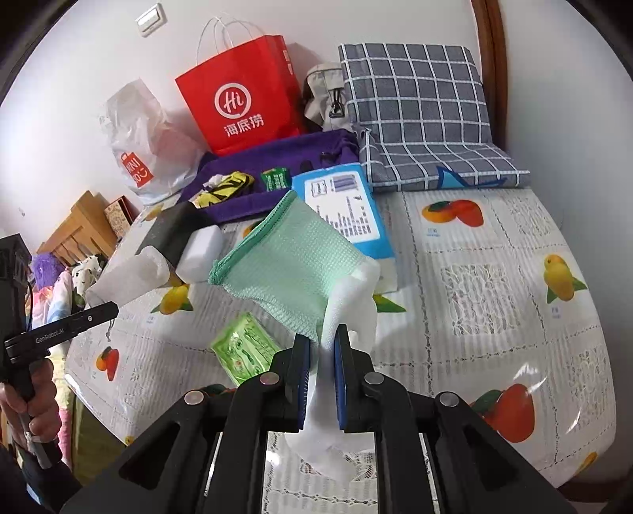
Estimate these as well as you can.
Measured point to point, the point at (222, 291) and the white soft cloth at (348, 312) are 21.4 centimetres apart.
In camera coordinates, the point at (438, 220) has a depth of 26.9 centimetres.
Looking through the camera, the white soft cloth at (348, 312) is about 11.6 centimetres away.
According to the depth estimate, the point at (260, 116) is 42.9 centimetres from the camera.
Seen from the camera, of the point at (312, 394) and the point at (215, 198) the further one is the point at (215, 198).
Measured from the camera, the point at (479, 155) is 30.2 centimetres away.
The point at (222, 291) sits 28.2 centimetres from the camera.
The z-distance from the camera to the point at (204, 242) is 30.5 centimetres.
